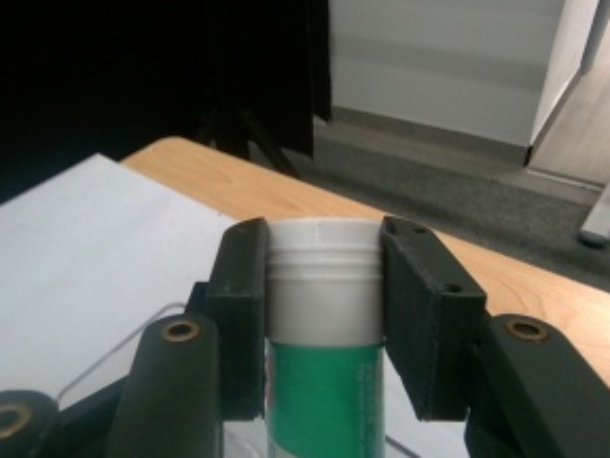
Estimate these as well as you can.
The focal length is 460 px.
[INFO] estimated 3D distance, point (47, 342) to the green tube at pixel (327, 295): 28 centimeters
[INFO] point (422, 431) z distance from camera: 24 centimeters
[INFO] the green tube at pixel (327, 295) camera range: 9 centimeters
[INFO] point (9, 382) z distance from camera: 28 centimeters
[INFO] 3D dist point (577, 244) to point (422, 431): 124 centimeters
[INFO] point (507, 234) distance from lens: 132 centimeters
